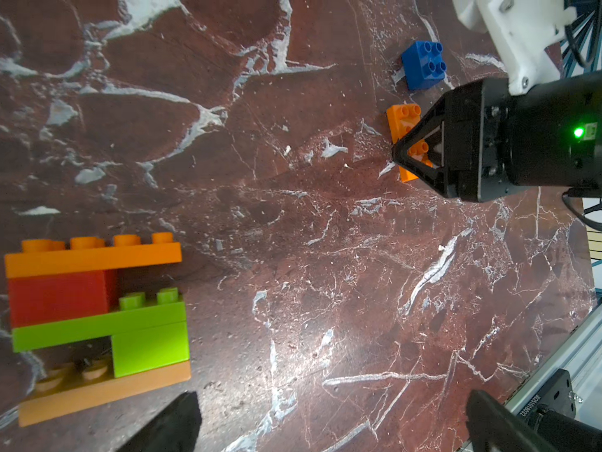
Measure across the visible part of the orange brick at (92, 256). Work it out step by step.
True size ≈ 1.5 cm
Edge pixels: (91, 237), (94, 270)
Size in the image = √((94 − 91)² + (270 − 237)²) = 33 px
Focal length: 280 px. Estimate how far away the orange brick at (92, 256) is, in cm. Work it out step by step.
Depth = focal length × true size / size in the image = 280 × 1.5 / 33 = 12.7 cm
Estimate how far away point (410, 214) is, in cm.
26.8
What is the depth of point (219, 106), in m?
0.18
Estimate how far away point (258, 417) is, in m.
0.19
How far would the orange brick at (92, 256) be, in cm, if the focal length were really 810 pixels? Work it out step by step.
Depth = focal length × true size / size in the image = 810 × 1.5 / 33 = 36.8 cm
